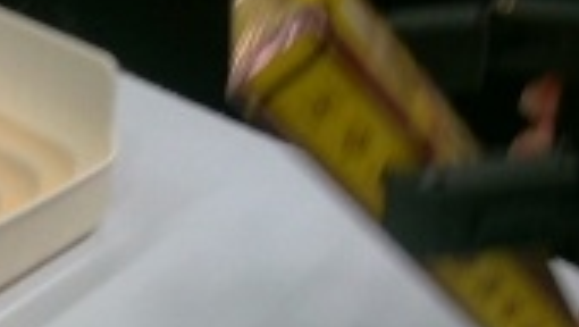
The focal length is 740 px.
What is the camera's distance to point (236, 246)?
42.1 centimetres

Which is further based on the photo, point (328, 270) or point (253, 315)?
point (328, 270)

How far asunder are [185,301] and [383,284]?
114 mm

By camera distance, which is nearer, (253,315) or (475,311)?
(475,311)

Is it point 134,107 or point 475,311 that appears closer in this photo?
point 475,311

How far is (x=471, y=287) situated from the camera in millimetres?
184

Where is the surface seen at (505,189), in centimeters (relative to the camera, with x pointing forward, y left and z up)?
(15.8, -4.5, -0.6)

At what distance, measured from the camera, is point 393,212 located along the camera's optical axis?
0.163 metres

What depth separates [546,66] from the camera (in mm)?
216

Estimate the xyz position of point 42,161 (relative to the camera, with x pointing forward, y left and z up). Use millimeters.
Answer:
(356, 121, 1)

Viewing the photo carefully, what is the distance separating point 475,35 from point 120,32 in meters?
1.304

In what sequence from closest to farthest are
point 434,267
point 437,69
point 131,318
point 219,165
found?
point 434,267 → point 437,69 → point 131,318 → point 219,165

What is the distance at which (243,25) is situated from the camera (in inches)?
6.60

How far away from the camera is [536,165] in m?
0.161

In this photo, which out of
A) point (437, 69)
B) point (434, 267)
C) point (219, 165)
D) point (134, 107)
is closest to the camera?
point (434, 267)

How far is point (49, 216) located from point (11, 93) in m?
0.100

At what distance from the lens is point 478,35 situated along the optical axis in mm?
215

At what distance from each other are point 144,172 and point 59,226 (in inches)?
4.27

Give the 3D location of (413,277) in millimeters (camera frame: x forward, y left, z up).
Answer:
(429, -71, -66)

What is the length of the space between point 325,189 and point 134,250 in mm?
147

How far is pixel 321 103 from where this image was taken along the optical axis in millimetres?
152

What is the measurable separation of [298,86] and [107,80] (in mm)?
255

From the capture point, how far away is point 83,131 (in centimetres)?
39.6
